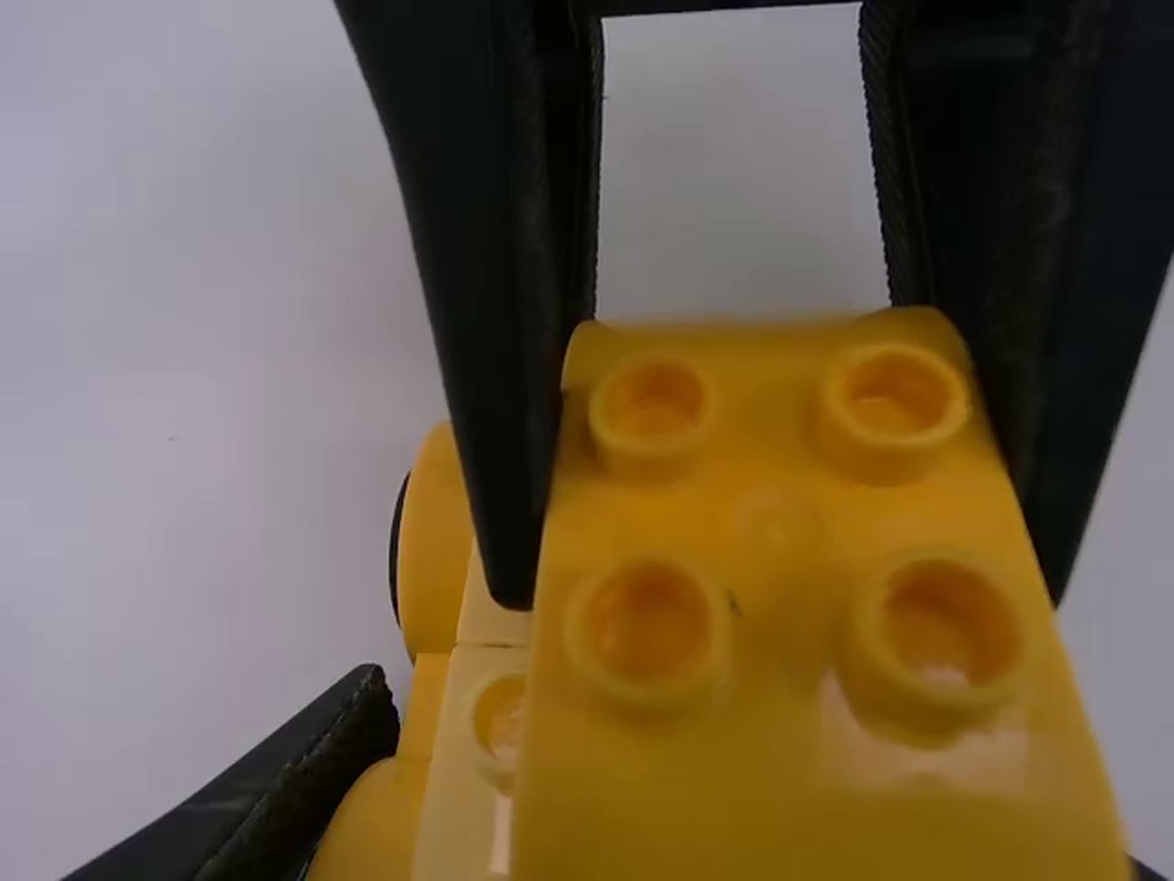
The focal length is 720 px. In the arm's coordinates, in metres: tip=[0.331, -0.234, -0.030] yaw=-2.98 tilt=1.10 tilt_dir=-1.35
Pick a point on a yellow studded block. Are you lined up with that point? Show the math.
Yellow studded block: at (780, 533)
Going straight down, the gripper lands at: (606, 707)
Offset right in the image ≈ 0.019 m
Offset up in the image ≈ -0.003 m
Image right, in the arm's axes = (cos(yaw), sin(yaw)) = (cos(-2.98), sin(-2.98)) = (-0.987, -0.161)
Image up, in the arm's axes = (-sin(yaw), cos(yaw)) = (0.161, -0.987)
Move = offset right × image right + offset up × image up = 0.019 × (-0.987, -0.161) + (-0.003) × (0.161, -0.987) = (-0.019, 0.000) m
Goal = tip + move = (0.331, -0.234) + (-0.019, 0.000) = (0.312, -0.234) m
Length of the move = √((-0.019)² + 0.000²) = 0.019 m
Lined up (within 0.02 m)? 0.019 < 0.02, so yes
